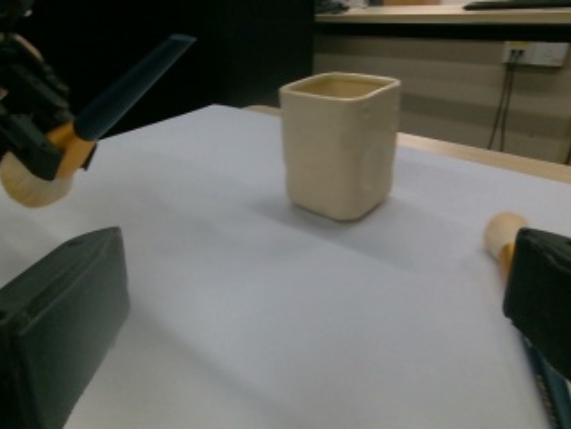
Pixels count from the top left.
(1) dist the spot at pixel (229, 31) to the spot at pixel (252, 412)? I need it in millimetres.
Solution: ~1127 mm
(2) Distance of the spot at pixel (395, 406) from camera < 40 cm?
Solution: Yes.
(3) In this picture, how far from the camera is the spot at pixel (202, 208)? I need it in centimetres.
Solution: About 37.6 cm from the camera.
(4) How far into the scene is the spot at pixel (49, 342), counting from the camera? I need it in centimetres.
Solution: Close to 6.0 cm.
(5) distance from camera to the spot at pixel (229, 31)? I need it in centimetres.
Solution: The camera is 111.7 cm from the spot at pixel (229, 31).
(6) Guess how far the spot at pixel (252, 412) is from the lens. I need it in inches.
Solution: It's 7.6 in away.
